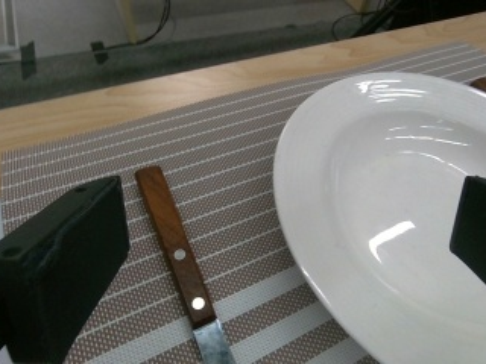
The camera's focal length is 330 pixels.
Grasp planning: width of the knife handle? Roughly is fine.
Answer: 13 millimeters
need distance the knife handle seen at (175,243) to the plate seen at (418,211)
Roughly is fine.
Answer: 154 millimeters
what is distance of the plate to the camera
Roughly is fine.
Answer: 213 millimeters
